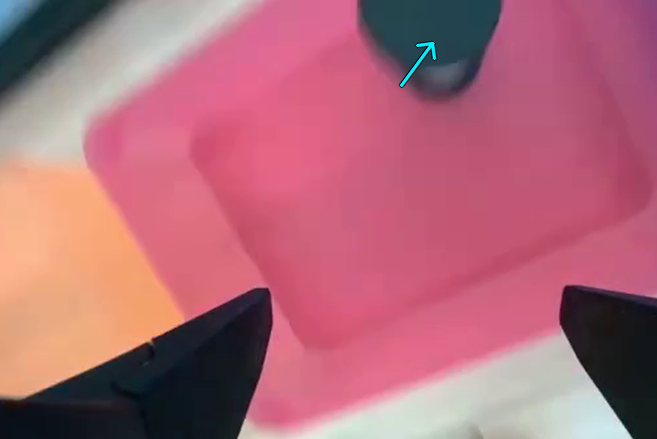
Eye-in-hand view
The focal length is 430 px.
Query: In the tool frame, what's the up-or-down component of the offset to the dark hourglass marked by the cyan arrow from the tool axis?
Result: Up 6.5 centimetres
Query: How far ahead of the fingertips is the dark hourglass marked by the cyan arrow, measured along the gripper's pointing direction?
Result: 5.2 centimetres
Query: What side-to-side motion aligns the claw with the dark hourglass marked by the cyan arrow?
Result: Right 0.6 centimetres
